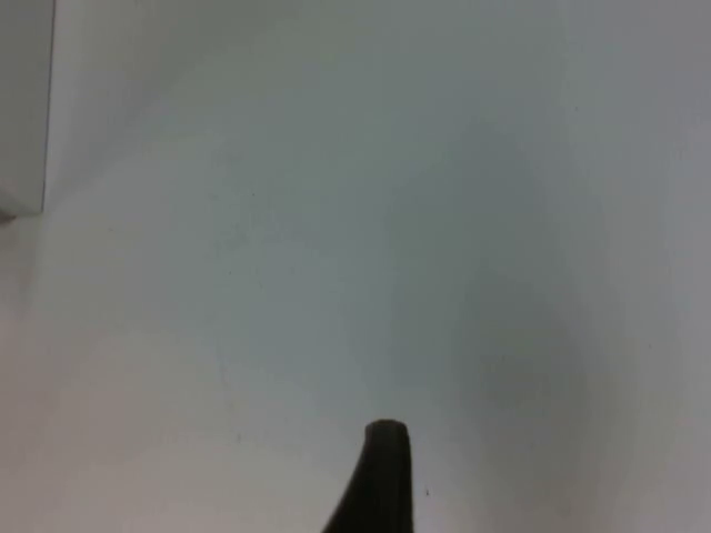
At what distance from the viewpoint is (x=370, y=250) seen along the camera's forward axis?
0.427m

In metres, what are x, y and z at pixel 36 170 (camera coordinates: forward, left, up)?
(0.462, 0.215, 0.078)

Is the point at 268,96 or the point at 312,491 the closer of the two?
the point at 312,491

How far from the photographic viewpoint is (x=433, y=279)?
0.413 metres

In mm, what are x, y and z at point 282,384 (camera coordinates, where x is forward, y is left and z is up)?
(405, 43, -59)

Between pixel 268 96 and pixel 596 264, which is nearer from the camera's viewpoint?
pixel 596 264

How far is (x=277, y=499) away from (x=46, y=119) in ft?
1.024

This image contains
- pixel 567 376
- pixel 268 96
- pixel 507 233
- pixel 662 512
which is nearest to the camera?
pixel 662 512

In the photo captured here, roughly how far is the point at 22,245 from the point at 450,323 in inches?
11.63

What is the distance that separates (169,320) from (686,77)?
0.362m

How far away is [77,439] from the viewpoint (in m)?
0.414

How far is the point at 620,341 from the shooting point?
0.384 m

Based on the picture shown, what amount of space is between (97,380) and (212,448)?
0.089 metres

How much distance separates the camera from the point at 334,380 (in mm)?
401

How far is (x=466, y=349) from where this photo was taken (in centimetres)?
39.6

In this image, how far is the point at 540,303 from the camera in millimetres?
398

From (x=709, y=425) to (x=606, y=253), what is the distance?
0.357 ft

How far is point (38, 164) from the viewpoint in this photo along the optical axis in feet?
1.529

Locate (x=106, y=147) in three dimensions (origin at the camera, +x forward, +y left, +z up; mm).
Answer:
(485, 176, 99)

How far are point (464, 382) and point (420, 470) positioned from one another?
55mm

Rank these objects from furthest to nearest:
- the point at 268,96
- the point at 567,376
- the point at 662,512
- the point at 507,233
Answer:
the point at 268,96 > the point at 507,233 > the point at 567,376 > the point at 662,512

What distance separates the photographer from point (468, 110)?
1.475 feet

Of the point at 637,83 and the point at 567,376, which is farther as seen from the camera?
the point at 637,83
